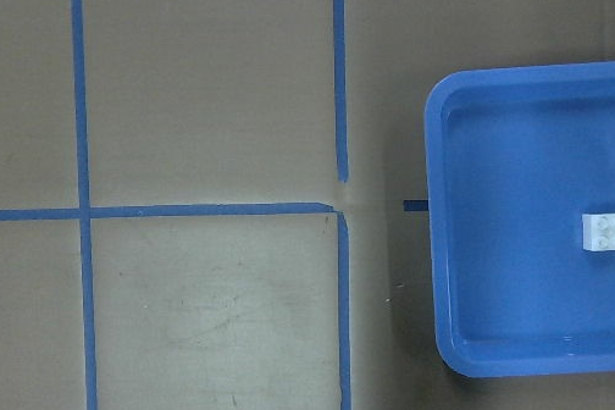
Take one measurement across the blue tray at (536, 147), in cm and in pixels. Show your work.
Actual size ≈ 26.5 cm
Edge pixels: (573, 64), (589, 370)
Size in the image = √((589 − 573)² + (370 − 64)²) = 306 px
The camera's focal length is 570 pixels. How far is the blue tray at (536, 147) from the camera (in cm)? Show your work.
Distance = focal length × actual size ÷ size in the image = 570 × 26.5 ÷ 306 = 49.4 cm
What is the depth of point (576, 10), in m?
0.512
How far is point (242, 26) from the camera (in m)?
0.521
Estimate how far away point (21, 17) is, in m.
0.527
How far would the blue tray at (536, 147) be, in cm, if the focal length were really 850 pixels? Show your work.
Distance = focal length × actual size ÷ size in the image = 850 × 26.5 ÷ 306 = 73.6 cm
